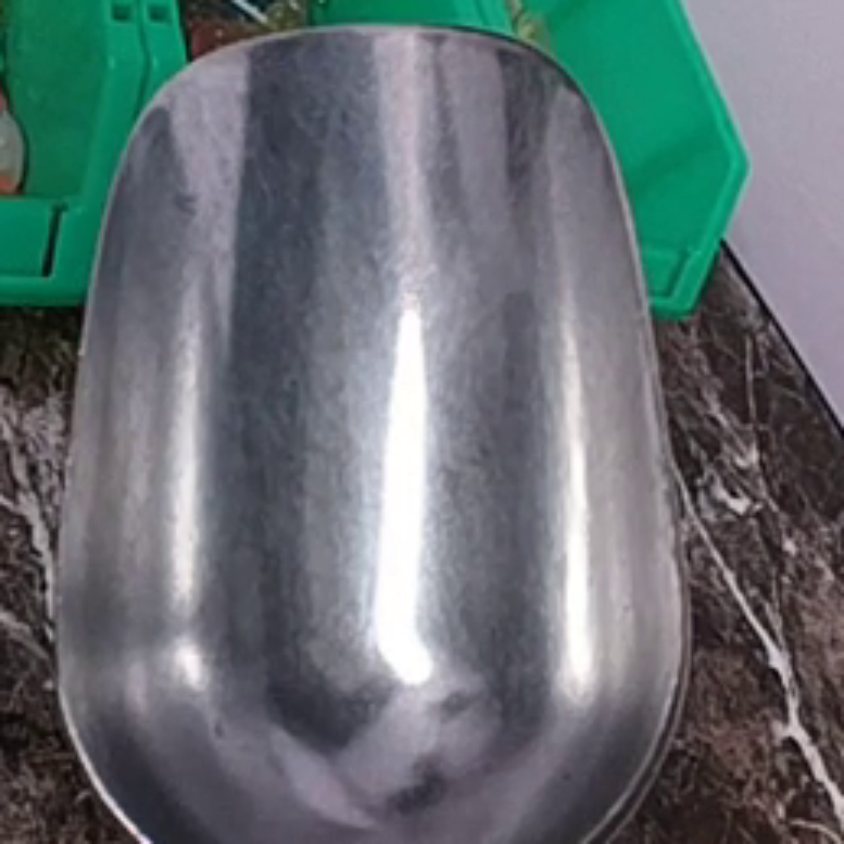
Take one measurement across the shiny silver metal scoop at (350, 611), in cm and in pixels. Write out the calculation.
Real span ≈ 5.4 cm
Endpoints: (60, 611), (682, 611)
Apparent span = 682 − 60 = 622 px
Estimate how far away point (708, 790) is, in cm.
38.5
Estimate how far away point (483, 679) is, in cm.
8.4
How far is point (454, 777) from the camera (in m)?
0.083
